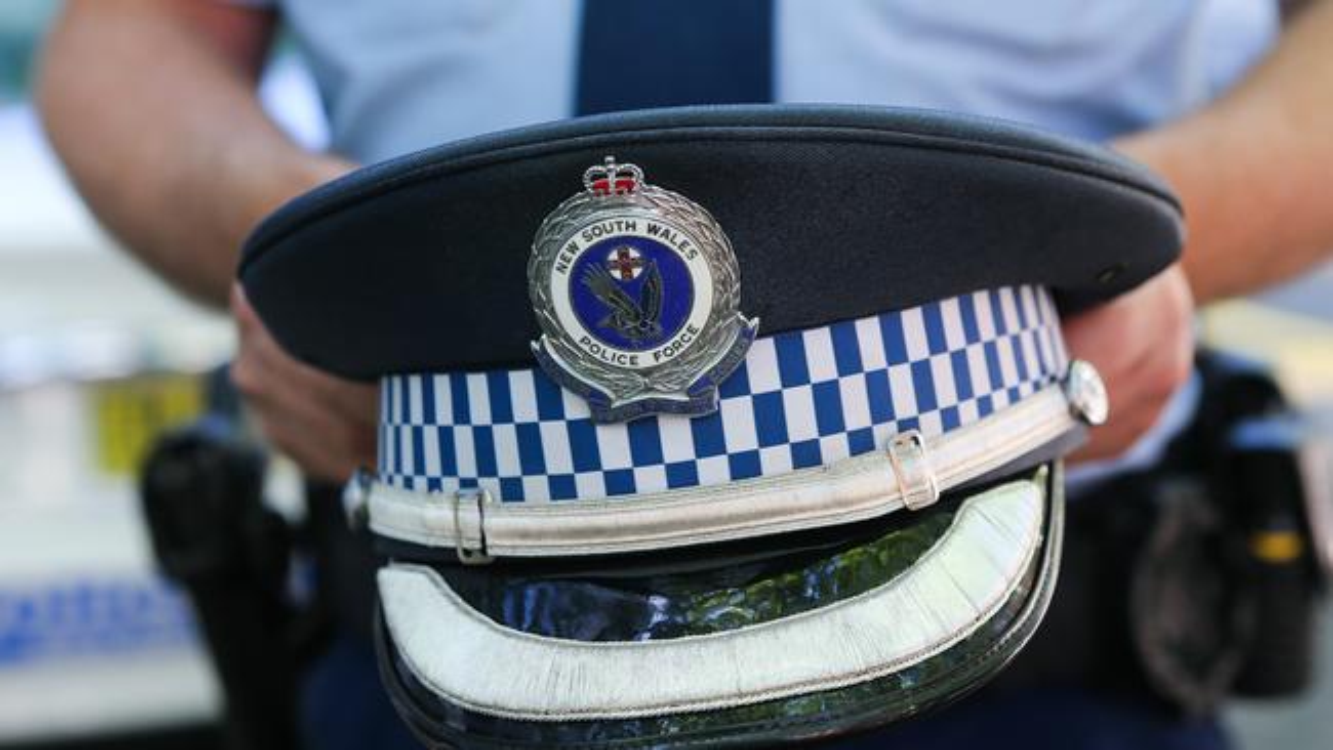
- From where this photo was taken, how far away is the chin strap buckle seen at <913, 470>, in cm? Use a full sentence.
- The range from the camera to the chin strap buckle seen at <913, 470> is 53 cm.
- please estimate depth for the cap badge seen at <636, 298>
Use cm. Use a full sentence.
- The depth of the cap badge seen at <636, 298> is 51 cm.
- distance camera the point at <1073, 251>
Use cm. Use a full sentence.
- The point at <1073, 251> appears at a camera distance of 56 cm.
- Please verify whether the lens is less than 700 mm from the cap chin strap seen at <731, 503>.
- yes
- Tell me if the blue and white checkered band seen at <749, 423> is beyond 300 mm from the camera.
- yes
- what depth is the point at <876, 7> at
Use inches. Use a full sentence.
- From where the picture was taken, the point at <876, 7> is about 25 in away.
